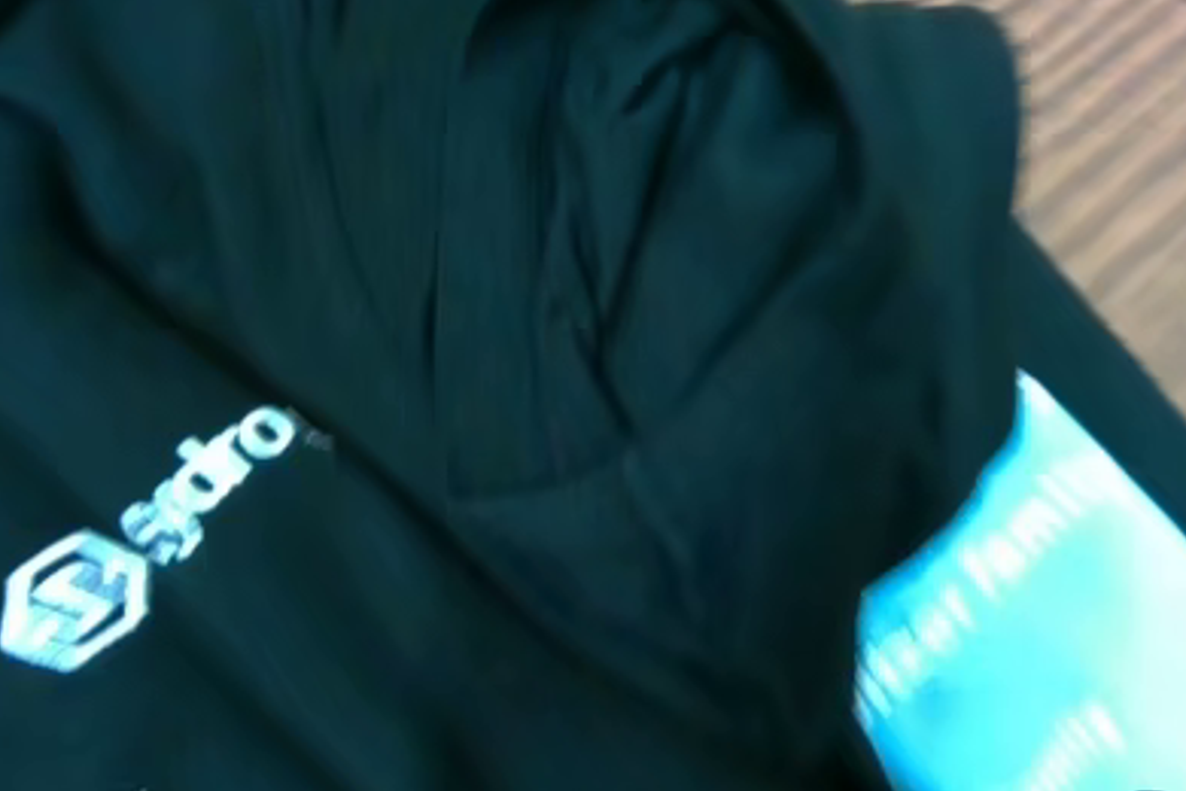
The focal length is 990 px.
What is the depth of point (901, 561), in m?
0.19
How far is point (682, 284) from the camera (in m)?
0.19
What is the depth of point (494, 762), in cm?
17.1
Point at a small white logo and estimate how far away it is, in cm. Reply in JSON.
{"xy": [77, 591], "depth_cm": 17.2}
